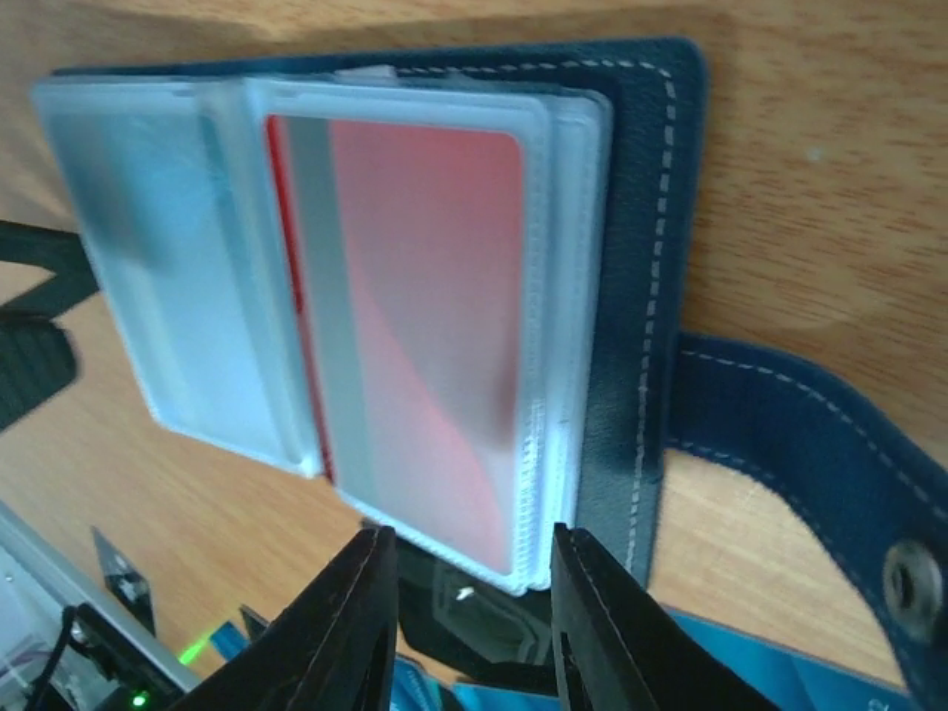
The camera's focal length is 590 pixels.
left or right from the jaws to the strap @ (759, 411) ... right
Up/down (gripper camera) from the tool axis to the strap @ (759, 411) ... up
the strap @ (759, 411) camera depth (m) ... 0.084
